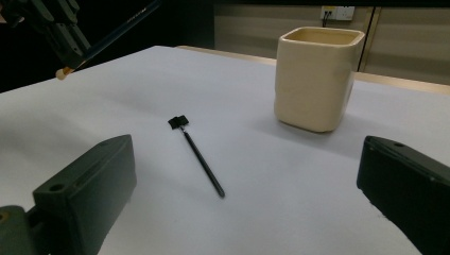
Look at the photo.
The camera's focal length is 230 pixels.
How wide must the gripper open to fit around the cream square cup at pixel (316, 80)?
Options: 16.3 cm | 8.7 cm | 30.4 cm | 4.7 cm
8.7 cm
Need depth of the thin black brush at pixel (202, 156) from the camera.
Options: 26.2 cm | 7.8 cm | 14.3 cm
26.2 cm
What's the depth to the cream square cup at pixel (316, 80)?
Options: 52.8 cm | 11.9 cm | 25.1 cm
25.1 cm
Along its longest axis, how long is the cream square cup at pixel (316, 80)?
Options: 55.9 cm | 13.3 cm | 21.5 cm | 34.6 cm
13.3 cm
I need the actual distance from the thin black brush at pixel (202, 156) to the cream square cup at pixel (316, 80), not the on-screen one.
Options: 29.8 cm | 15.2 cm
15.2 cm
